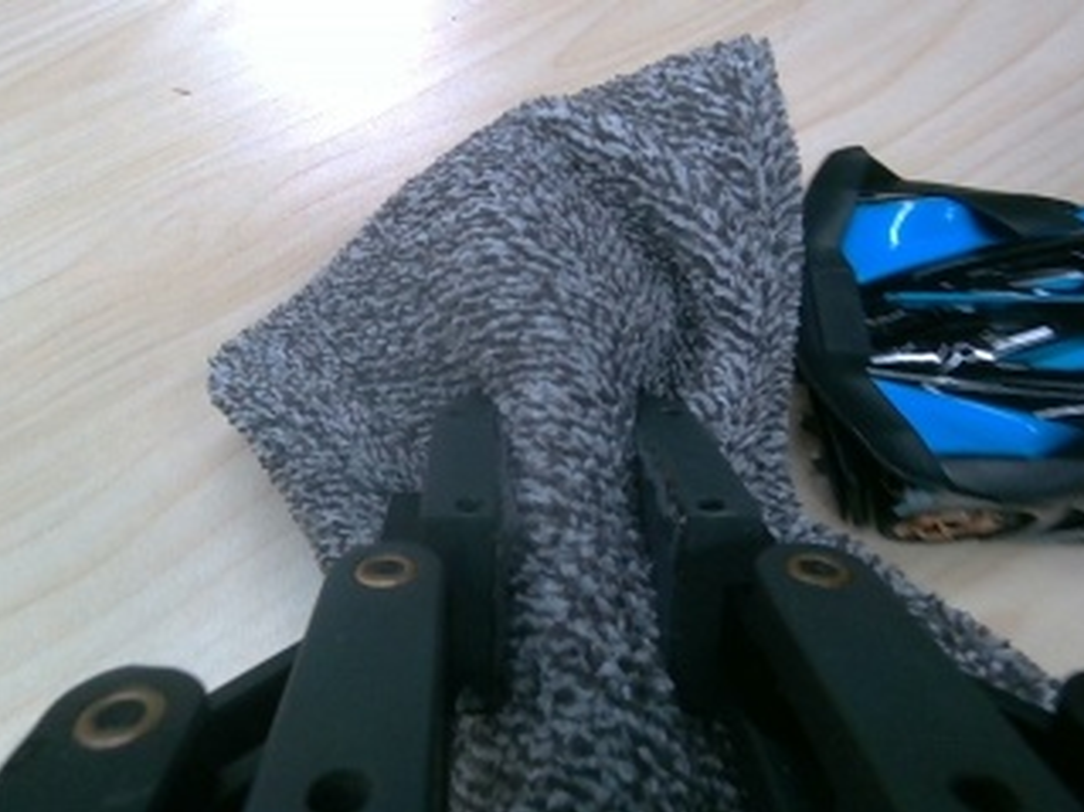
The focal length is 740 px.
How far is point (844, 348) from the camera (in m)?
0.129
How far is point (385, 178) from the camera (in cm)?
18.1
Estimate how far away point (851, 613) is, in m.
0.062
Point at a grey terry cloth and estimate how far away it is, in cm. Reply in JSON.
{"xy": [569, 276], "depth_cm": 9.6}
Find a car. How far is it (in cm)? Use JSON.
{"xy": [1004, 341], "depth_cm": 12.8}
